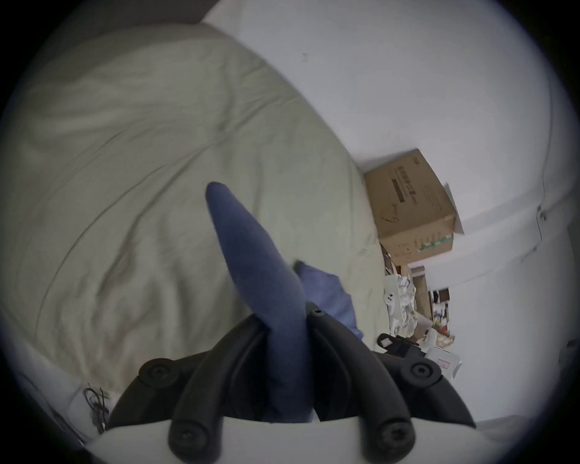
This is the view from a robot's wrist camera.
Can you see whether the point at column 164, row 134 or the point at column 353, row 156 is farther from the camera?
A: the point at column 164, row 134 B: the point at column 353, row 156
B
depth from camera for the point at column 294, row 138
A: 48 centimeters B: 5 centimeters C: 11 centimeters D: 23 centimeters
A
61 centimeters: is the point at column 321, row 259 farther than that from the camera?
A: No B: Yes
A
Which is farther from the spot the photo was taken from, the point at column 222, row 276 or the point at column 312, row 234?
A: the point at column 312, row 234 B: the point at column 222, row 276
A
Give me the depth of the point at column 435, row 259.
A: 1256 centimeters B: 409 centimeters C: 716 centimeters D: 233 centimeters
D
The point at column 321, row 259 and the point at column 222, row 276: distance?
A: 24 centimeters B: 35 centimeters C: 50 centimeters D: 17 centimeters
A
